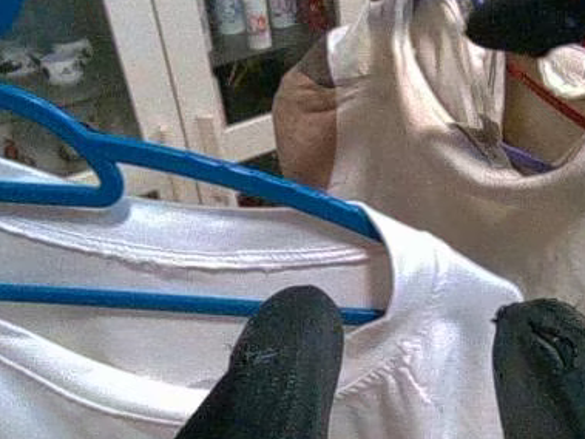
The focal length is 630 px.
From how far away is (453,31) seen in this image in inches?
13.65

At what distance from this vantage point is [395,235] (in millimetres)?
211

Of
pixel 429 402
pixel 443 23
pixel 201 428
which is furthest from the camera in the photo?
pixel 443 23

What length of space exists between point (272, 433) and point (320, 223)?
16.5cm

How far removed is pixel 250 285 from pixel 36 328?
0.086 metres

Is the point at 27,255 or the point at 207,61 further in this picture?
the point at 207,61

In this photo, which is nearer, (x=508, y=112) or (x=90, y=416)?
(x=90, y=416)

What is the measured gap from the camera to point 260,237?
9.21 inches

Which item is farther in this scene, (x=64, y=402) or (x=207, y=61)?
(x=207, y=61)

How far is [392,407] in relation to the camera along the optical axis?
0.752ft

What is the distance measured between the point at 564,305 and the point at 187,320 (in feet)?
0.590

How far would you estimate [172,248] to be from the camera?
0.236m

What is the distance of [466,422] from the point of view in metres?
0.238

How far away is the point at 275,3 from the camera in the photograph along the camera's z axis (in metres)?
1.058

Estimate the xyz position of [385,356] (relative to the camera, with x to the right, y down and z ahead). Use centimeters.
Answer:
(3.4, 5.1, 22.9)

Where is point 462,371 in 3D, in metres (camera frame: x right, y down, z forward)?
(0.064, 0.058, 0.230)

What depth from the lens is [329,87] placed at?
405 millimetres

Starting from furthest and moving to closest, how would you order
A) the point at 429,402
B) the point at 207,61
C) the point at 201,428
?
the point at 207,61, the point at 429,402, the point at 201,428

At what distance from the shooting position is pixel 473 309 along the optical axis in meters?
0.221

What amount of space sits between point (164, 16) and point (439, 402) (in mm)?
798

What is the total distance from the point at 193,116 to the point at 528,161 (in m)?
0.753

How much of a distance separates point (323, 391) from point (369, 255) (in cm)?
15.2

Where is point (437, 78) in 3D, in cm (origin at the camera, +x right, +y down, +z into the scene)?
(8.1, -7.9, 35.2)
